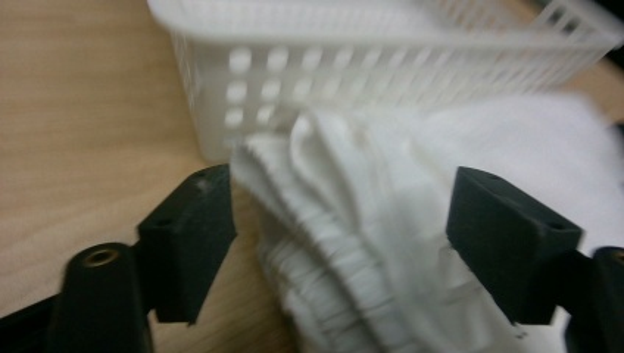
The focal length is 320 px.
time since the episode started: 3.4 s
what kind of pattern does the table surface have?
light wood grain

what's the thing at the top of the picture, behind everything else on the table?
it's a white plastic basket.

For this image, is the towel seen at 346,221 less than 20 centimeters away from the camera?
Yes.

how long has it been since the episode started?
3.4 s

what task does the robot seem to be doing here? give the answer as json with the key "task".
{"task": "handling a white cloth next to a basket"}

